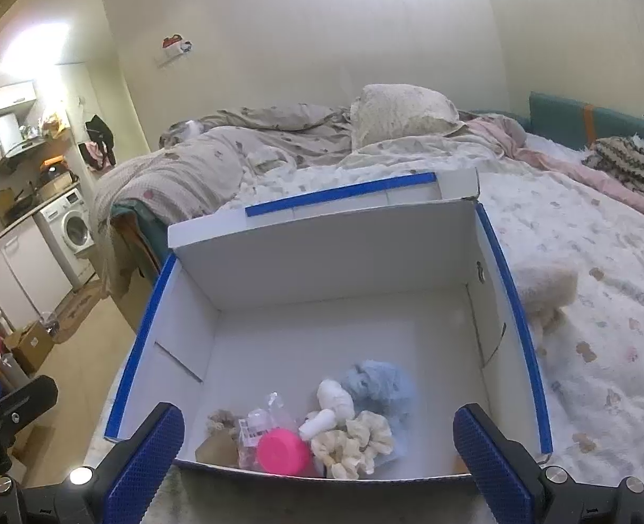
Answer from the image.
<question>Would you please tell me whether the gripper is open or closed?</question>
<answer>The gripper is open.</answer>
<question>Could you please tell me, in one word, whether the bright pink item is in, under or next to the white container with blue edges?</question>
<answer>In</answer>
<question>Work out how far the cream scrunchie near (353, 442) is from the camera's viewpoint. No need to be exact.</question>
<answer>That's 212 millimetres.</answer>
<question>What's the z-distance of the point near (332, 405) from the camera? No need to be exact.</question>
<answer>246 millimetres.</answer>
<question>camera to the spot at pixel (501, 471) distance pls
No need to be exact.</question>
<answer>63 millimetres from the camera.</answer>
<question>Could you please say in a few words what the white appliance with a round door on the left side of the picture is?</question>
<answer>A washing machine</answer>
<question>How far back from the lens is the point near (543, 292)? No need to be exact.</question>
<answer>Estimated at 289 millimetres.</answer>
